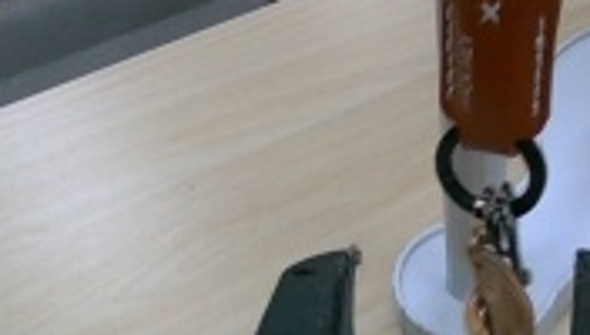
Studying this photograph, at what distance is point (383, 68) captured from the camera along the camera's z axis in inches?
15.08

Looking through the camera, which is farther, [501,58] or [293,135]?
[293,135]

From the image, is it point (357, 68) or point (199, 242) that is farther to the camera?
point (357, 68)

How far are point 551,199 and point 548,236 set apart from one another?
0.80 inches

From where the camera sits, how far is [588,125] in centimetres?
30.0

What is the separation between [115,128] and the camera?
14.86 inches

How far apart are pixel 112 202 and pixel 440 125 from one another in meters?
0.152

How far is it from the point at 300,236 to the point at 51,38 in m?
1.670

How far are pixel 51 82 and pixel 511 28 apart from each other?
164.9 cm

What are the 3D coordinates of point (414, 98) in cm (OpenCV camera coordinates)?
(5.9, -3.3, 35.9)

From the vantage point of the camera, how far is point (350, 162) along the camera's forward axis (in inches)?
12.97

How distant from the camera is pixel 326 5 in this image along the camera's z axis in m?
0.442

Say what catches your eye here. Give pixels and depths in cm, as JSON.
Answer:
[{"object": "keychain", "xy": [501, 75], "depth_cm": 15.7}]

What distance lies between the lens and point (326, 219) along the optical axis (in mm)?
304

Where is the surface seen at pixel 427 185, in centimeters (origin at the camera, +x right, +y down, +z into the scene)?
(5.7, 0.8, 31.0)

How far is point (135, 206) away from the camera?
13.00 inches

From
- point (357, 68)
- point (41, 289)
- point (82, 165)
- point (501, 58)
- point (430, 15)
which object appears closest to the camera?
point (501, 58)

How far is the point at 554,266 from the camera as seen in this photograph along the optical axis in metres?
0.245
